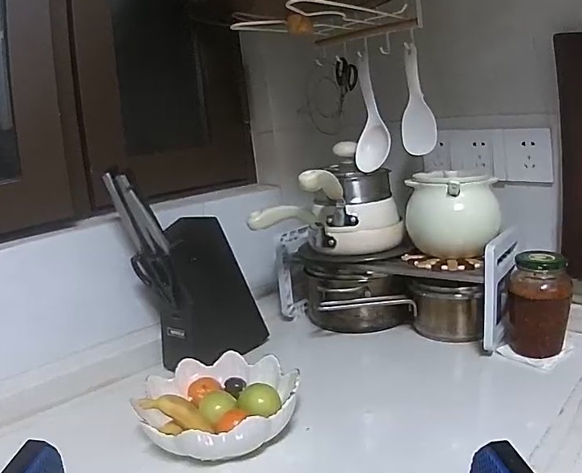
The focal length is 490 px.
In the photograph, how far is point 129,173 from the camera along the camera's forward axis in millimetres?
652

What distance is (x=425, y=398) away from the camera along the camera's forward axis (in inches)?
23.16

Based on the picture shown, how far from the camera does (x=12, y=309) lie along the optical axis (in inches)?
24.34

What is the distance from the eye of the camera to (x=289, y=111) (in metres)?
0.957

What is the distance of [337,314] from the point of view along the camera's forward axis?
83.0cm

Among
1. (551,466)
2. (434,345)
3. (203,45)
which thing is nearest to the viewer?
(551,466)

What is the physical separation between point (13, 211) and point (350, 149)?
552mm

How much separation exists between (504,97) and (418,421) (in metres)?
0.546

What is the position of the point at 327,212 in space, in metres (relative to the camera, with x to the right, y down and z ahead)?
(0.061, -0.040, 0.830)

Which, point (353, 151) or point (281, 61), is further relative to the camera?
point (281, 61)

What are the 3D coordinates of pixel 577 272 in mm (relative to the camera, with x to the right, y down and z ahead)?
(459, 44, 693)

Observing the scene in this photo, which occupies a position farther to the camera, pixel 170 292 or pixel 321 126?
pixel 321 126

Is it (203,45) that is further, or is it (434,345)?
(203,45)

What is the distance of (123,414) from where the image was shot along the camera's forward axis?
61.3cm

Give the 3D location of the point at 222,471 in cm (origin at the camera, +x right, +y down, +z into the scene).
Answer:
(-7.2, 24.8, 47.7)

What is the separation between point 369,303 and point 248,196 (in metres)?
0.303

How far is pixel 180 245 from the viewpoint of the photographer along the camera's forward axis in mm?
680

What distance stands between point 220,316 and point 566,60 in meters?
0.676

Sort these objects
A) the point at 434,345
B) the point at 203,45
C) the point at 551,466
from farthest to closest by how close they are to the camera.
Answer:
the point at 203,45
the point at 434,345
the point at 551,466

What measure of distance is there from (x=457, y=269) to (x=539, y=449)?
1.016ft

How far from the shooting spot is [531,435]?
0.473 metres

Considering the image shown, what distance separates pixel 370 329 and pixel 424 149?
0.316 m

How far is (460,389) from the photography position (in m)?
0.600
